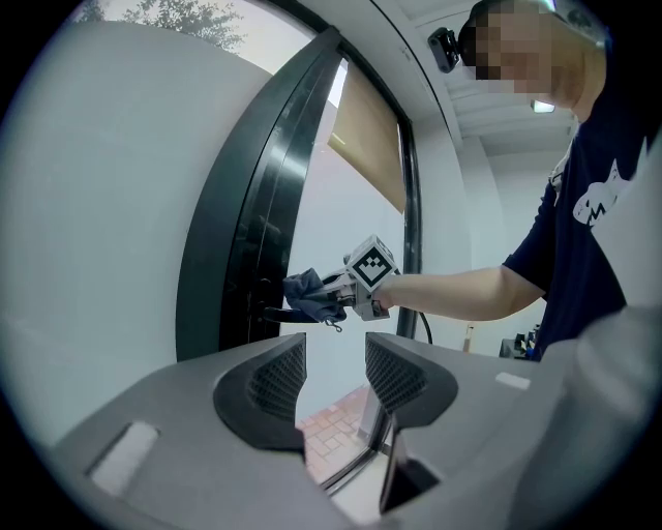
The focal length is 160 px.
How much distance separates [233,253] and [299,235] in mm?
170

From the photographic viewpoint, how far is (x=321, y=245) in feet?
1.328

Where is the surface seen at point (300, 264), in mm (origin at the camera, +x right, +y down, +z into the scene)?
(-75, 2, 360)

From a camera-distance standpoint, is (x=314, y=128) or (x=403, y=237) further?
(x=403, y=237)

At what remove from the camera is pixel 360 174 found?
531mm

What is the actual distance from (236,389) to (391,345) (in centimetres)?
7.1

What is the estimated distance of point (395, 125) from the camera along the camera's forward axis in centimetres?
86.4

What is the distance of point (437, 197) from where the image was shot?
2.735ft

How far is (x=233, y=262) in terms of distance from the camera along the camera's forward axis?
0.694 feet

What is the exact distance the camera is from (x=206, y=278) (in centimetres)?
17.9

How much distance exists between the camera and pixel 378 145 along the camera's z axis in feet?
2.069

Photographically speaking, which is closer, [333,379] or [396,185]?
[333,379]

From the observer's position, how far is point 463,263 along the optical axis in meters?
0.701

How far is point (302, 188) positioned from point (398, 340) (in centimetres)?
36.2

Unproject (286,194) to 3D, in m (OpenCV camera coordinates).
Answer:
(-0.094, -0.142, 0.296)

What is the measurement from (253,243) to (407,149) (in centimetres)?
128.9

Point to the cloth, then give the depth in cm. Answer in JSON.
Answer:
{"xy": [307, 290], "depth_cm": 31.2}

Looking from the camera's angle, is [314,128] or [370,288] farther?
[314,128]

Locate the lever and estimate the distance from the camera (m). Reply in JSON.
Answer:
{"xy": [276, 312], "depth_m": 0.255}
